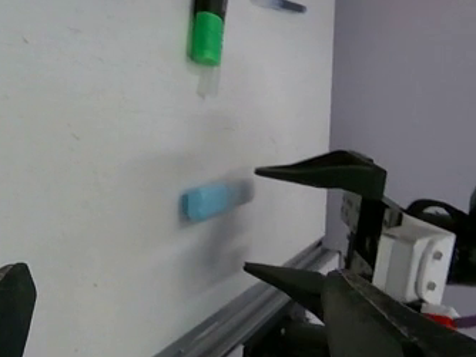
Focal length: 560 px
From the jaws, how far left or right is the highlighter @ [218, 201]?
22 mm to the right.
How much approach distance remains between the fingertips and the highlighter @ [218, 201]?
Approx. 207 mm.
